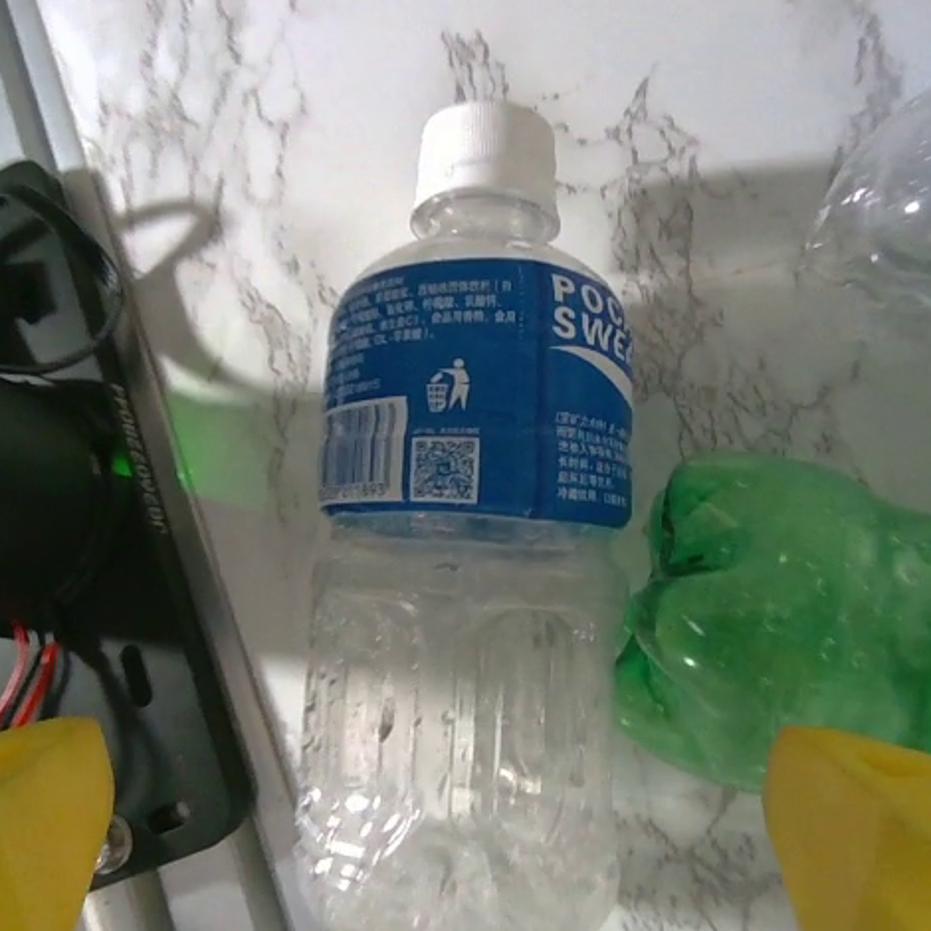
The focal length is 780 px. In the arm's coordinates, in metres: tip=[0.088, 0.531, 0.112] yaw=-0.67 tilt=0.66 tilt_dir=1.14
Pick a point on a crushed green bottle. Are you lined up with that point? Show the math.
Crushed green bottle: at (830, 615)
Where the gripper would land, going straight down: (479, 725)
Gap right in the image ~ 0.057 m
Gap up in the image ~ 0.018 m
Image right, in the arm's axes = (cos(yaw), sin(yaw)) = (cos(-0.67), sin(-0.67)) = (0.784, -0.621)
Image up, in the arm's axes = (-sin(yaw), cos(yaw)) = (0.621, 0.784)
Move = gap right * image right + gap up * image up = 0.057 * (0.784, -0.621) + 0.018 * (0.621, 0.784) = (0.056, -0.021) m
New position = tip + move = (0.088, 0.531) + (0.056, -0.021) = (0.144, 0.510) m
Length of the move = sqrt(0.056**2 + (-0.021)**2) = 0.060 m
Lined up (within 0.02 m)? 0.060 >= 0.02, so no
